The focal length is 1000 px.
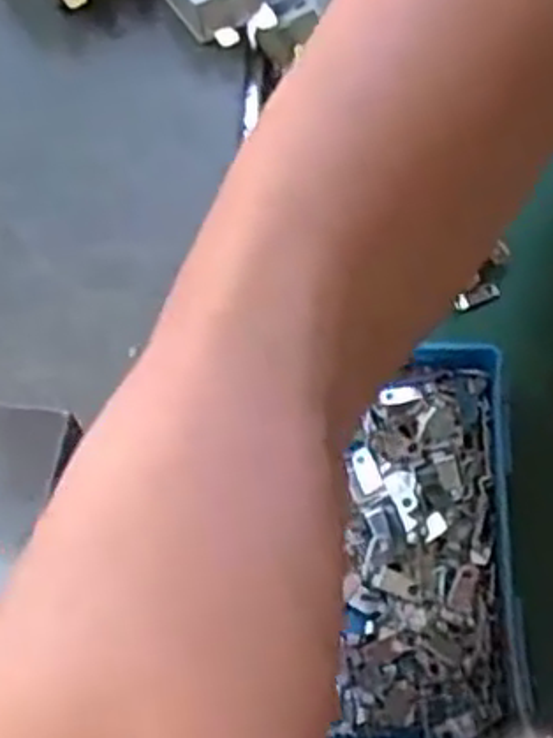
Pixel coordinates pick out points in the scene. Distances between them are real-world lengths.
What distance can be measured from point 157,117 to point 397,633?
178 mm

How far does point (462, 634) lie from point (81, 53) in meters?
0.222

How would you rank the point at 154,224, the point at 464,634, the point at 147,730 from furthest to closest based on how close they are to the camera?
the point at 154,224 → the point at 464,634 → the point at 147,730

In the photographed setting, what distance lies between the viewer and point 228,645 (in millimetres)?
139

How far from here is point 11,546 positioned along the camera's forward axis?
0.241m

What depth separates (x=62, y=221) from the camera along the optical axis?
1.018ft

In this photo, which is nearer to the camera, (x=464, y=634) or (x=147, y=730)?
(x=147, y=730)

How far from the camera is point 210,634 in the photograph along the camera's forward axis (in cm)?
13.9

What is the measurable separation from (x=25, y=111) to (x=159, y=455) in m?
0.213

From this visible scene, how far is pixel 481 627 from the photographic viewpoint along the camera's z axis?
0.276 metres

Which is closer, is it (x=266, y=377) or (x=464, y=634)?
(x=266, y=377)

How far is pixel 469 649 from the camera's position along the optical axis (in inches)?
10.78

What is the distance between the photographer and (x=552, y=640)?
32.3 centimetres

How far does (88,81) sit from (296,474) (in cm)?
22.2

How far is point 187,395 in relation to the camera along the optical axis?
15.4 cm

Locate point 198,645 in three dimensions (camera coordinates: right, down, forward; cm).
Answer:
(-1.0, 3.7, 13.8)

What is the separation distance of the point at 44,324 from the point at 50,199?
0.044 m

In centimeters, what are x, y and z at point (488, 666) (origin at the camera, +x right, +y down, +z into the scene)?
(5.7, 8.0, 27.1)

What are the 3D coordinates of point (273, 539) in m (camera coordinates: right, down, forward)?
(0.000, 0.024, 0.147)

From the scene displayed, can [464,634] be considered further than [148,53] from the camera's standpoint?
No

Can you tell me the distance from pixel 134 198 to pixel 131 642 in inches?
7.88

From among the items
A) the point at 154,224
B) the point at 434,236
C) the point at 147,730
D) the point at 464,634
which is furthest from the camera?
the point at 154,224

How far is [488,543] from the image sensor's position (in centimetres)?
28.4
